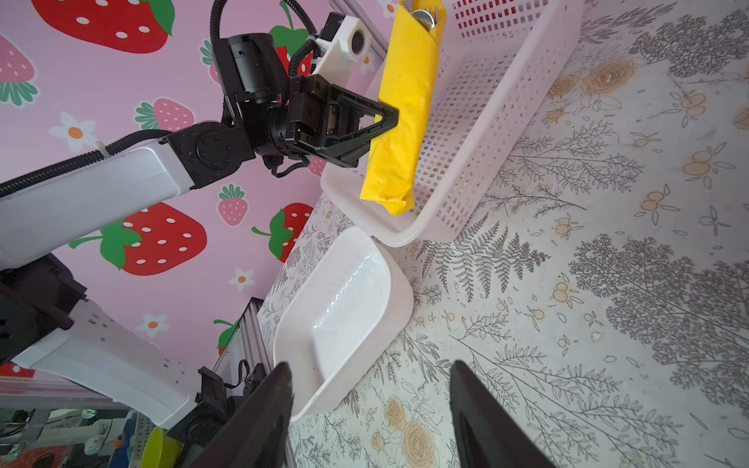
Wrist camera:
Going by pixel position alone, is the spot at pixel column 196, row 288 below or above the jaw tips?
above
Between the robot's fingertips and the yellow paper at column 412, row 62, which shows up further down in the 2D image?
the robot's fingertips
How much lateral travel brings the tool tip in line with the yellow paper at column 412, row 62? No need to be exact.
4 cm right
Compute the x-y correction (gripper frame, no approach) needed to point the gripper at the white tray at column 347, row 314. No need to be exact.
3 cm left, then 22 cm down
